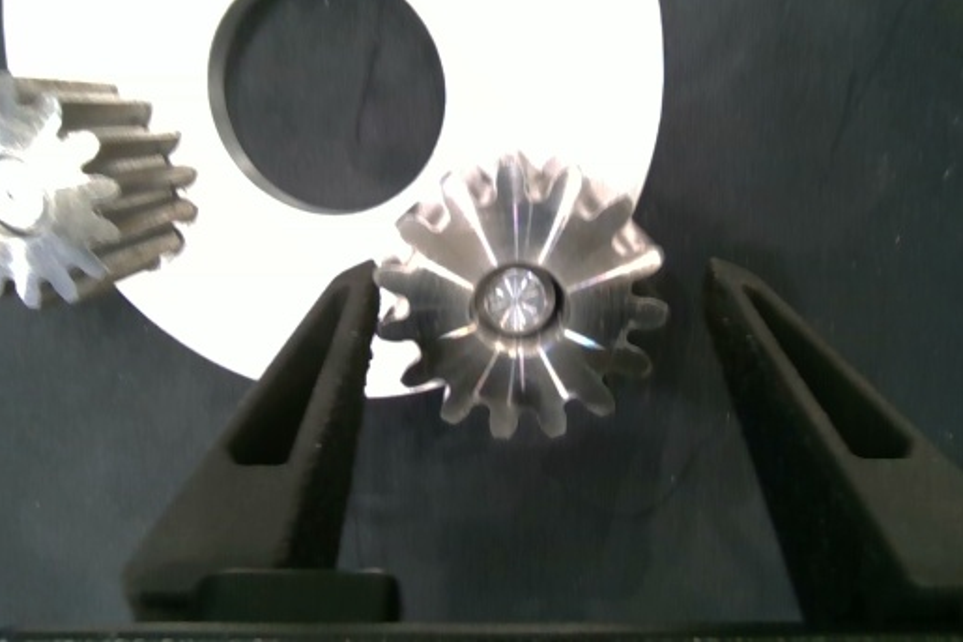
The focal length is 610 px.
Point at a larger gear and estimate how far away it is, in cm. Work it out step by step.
Pixel: (524, 266)
Opposite edges: (485, 407), (562, 166)
Size in pixels = sqrt((562 - 485)^2 + (407 - 166)^2) = 253 px
Real size ≈ 4.4 cm
Depth = focal length * real size / size in pixels = 610 * 4.4 / 253 = 10.6 cm
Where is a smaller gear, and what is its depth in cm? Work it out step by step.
Pixel: (47, 180)
Opposite edges: (28, 303), (56, 80)
Size in pixels = sqrt((56 - 28)^2 + (303 - 80)^2) = 225 px
Real size ≈ 4.1 cm
Depth = focal length * real size / size in pixels = 610 * 4.1 / 225 = 11.1 cm
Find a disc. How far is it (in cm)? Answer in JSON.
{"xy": [545, 32], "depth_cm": 12.0}
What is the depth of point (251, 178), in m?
0.133
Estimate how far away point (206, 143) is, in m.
0.131
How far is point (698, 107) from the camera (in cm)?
12.7
